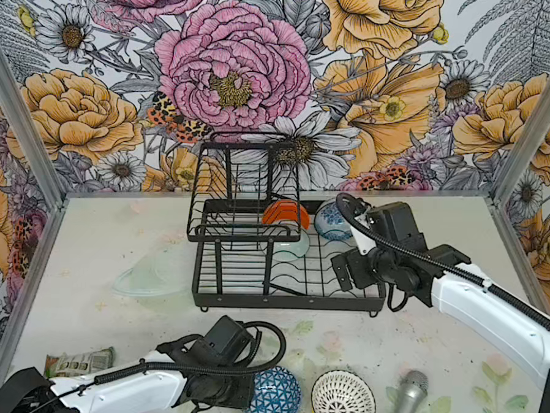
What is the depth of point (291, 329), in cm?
98.8
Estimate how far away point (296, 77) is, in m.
1.03
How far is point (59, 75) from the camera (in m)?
1.01
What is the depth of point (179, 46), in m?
0.97
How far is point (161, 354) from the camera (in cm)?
62.4
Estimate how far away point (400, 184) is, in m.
1.27
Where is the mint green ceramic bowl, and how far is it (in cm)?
(286, 251), 108.7 cm
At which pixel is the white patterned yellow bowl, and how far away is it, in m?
(343, 402), 0.851 m
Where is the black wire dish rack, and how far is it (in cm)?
(261, 239), 82.5 cm
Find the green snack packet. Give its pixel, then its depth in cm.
(65, 364), 89.8 cm
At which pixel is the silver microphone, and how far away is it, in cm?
(414, 384), 86.5 cm
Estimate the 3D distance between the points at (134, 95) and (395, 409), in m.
0.85
